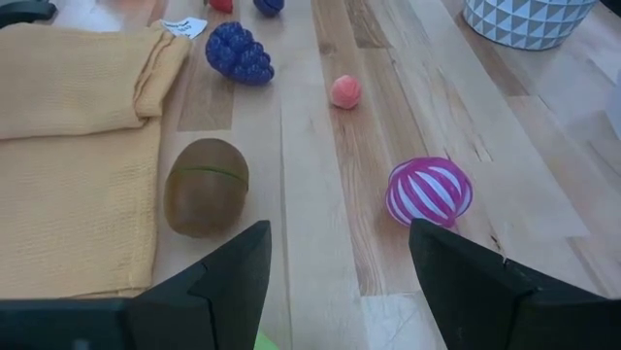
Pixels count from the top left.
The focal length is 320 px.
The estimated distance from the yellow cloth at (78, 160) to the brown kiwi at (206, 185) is 12.6 cm.
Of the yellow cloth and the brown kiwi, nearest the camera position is the brown kiwi.
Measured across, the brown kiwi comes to 4.9 cm.
